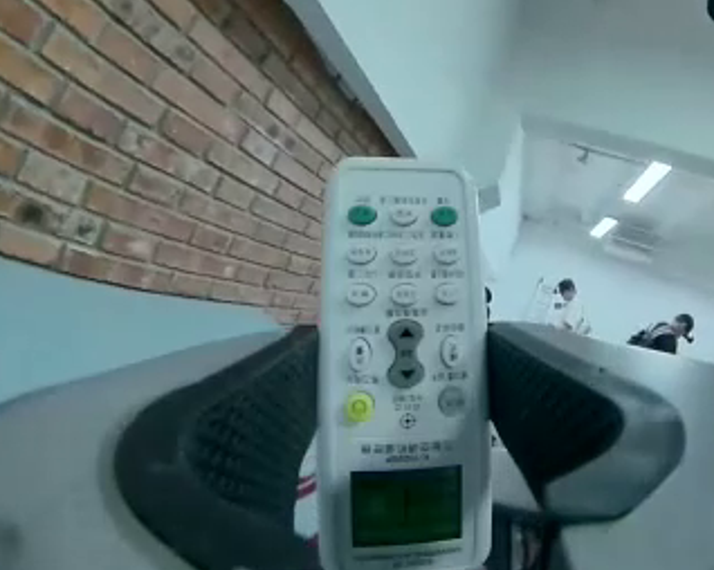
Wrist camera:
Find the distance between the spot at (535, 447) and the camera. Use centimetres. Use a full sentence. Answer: The estimated depth of the spot at (535, 447) from the camera is 8.0 centimetres.
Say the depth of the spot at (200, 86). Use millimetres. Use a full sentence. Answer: The range from the camera to the spot at (200, 86) is 538 millimetres.
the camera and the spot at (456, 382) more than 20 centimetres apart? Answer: no
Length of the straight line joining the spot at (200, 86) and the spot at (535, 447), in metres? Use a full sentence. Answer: From the spot at (200, 86) to the spot at (535, 447) it is 0.697 metres.
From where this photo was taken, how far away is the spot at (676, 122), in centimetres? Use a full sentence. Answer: Seen from the camera, the spot at (676, 122) lies at a depth of 121.9 centimetres.
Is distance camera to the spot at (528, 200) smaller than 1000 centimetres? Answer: yes
